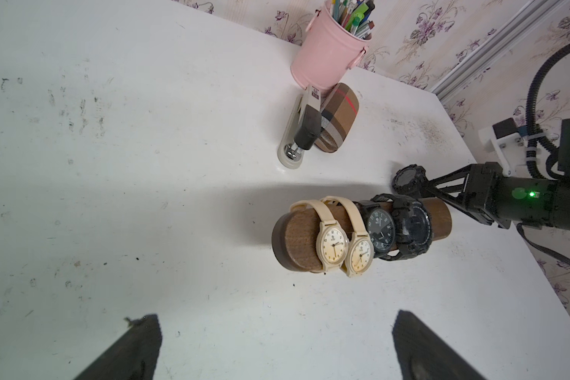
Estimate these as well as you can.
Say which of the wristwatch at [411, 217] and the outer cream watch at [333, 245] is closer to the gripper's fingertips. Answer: The outer cream watch
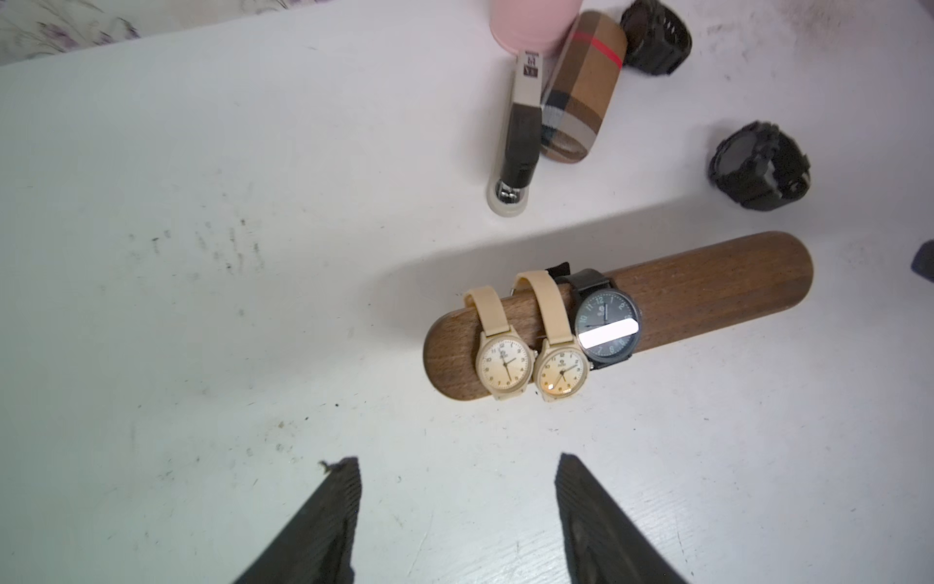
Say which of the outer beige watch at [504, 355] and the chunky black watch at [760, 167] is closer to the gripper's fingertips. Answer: The outer beige watch
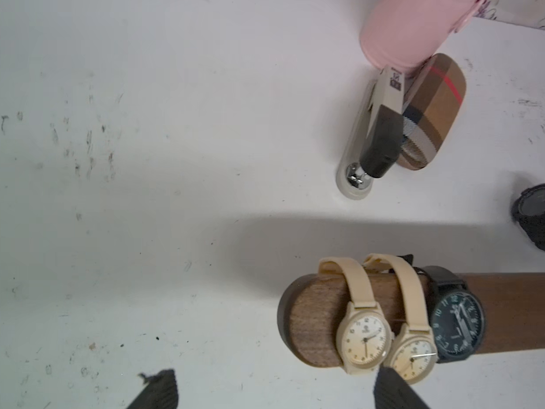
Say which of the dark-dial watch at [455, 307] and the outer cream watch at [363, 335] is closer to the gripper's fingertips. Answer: The outer cream watch
